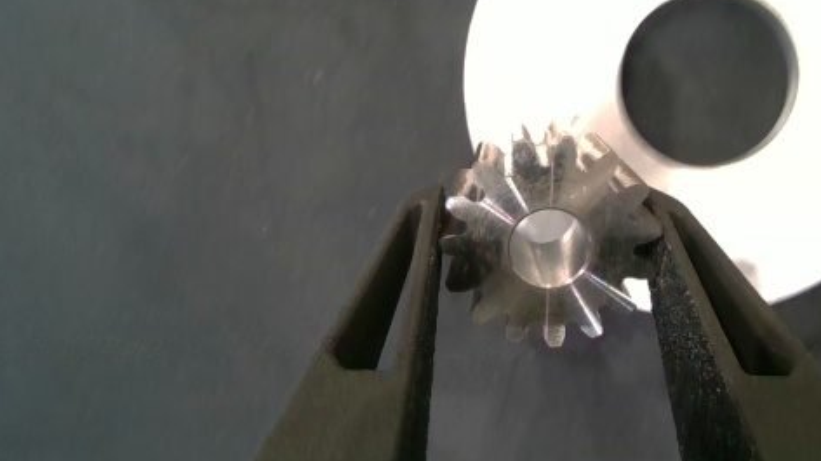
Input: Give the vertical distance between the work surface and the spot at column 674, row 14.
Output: 0.00 m
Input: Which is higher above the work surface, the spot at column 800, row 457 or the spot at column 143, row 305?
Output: the spot at column 800, row 457
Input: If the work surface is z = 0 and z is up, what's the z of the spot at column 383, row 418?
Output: 0.11 m
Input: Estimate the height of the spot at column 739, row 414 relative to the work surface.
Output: 0.11 m
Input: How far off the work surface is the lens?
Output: 0.17 m
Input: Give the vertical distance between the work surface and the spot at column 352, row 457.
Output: 0.12 m
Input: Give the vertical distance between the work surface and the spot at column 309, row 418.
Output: 0.11 m
